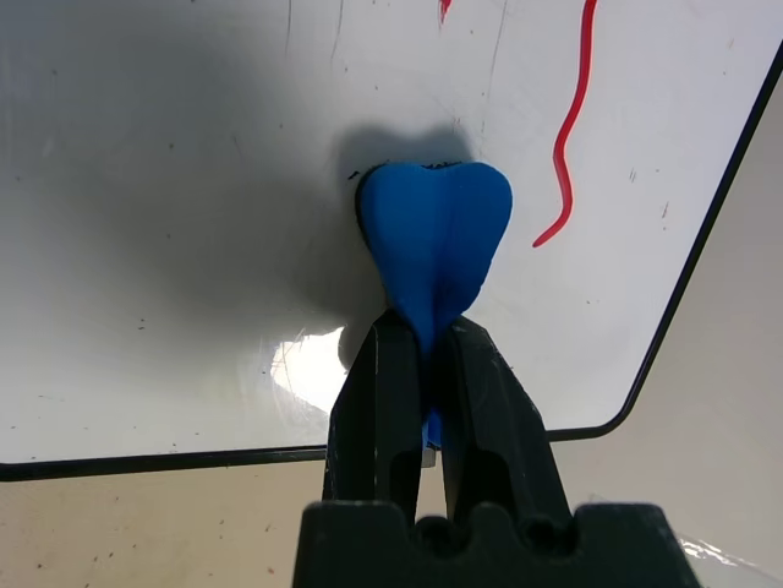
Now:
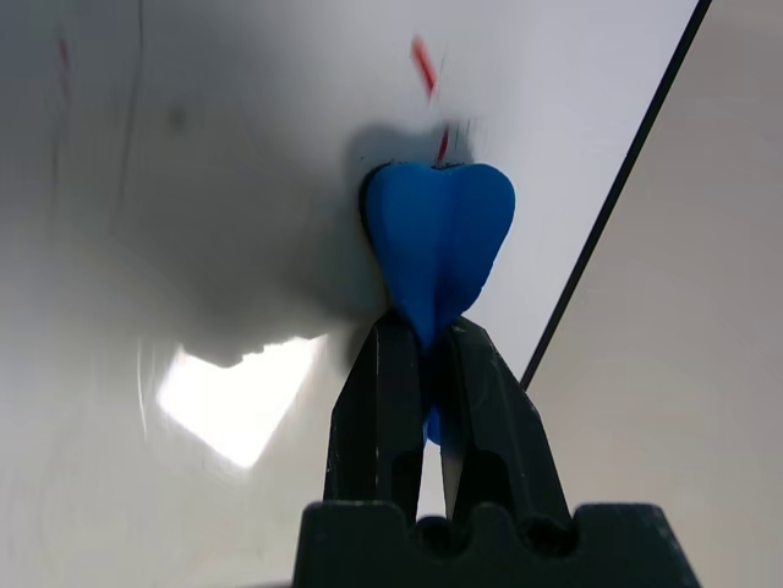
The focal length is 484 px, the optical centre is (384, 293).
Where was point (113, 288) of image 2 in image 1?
[287, 86]
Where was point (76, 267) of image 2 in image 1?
[254, 63]
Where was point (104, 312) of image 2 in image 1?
[281, 114]
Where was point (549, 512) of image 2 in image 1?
on the gripper
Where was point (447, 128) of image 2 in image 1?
moved
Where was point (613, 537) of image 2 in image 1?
on the gripper
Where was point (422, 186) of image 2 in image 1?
moved
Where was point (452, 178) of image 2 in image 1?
moved
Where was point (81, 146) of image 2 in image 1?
out of view
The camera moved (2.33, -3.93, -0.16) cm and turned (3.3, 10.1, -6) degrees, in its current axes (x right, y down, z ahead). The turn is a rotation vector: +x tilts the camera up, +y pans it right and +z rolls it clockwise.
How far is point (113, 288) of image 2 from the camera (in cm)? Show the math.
Match in image 1: (287, 86)
Lens distortion: small
Without the rotation = (287, 86) rotated by (-3.3, -10.1, 6) degrees = (220, 96)
Parallax in y = 96 - 288 = -192 px
Pixels from centre = 96 - 293 = -197 px
Depth = (focal length × move down - pixels from centre × move ahead) / parallax = (484 × (-3.93) - (-197) × (-0.16)) / (-192) = (-1902.12 - 31.52) / (-192) = -1933.64 / (-192) = 10.1 cm
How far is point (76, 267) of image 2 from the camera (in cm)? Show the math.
Match in image 1: (254, 63)
Lens distortion: small
Without the rotation = (254, 63) rotated by (-3.3, -10.1, 6) degrees = (187, 66)
Parallax in y = 66 - 267 = -201 px
Pixels from centre = 66 - 293 = -227 px
Depth = (focal length × move down - pixels from centre × move ahead) / parallax = (484 × (-3.93) - (-227) × (-0.16)) / (-201) = (-1902.12 - 36.32) / (-201) = -1938.44 / (-201) = 9.6 cm
